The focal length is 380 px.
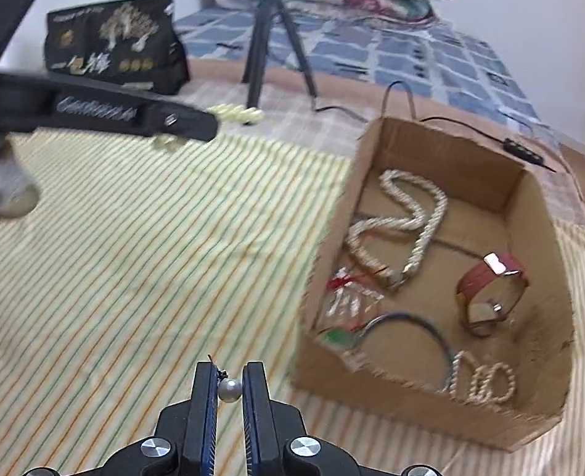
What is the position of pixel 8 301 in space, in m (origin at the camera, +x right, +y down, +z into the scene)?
(-0.219, 0.046, 0.233)

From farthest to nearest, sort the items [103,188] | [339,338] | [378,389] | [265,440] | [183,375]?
1. [103,188]
2. [339,338]
3. [183,375]
4. [378,389]
5. [265,440]

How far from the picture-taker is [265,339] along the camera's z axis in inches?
9.33

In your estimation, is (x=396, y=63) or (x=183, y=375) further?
(x=396, y=63)

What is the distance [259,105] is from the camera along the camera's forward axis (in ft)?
1.59

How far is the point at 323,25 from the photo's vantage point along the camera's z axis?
948 mm

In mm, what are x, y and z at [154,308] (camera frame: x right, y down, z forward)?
(-94, 48, 244)

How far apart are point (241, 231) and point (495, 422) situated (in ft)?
0.75

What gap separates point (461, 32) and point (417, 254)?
58.15 inches

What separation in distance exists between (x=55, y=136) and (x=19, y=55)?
0.33m

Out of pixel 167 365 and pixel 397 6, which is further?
pixel 397 6

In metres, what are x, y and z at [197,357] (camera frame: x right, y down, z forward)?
(-0.058, 0.074, 0.222)

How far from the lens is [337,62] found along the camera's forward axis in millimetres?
710

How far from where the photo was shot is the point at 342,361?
170mm

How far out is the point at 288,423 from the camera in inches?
3.51

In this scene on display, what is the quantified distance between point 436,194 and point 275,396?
246 millimetres

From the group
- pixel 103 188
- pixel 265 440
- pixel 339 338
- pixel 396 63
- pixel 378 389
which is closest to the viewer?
pixel 265 440

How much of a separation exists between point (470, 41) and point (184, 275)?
142.6 cm

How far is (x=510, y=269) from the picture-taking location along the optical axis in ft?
0.72

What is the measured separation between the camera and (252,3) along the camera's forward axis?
1.04 m

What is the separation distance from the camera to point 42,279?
250 mm

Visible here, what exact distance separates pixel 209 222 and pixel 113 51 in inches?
14.13
